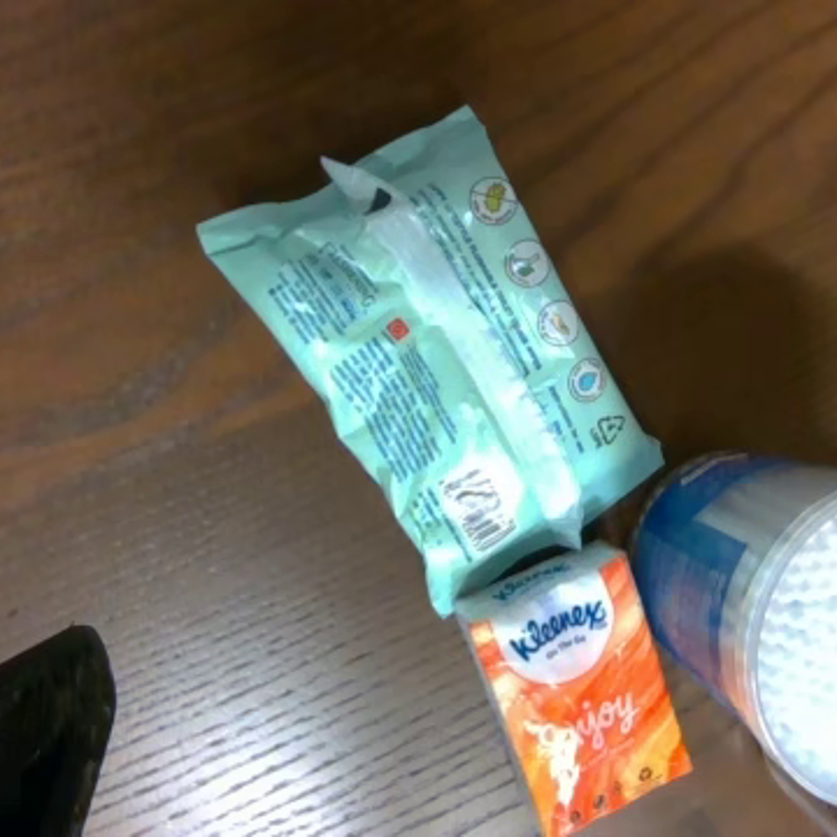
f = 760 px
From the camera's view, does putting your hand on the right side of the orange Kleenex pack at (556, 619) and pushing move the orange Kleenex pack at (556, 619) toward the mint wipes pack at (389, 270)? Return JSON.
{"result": "yes"}
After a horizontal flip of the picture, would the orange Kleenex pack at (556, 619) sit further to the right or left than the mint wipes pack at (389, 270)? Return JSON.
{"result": "left"}
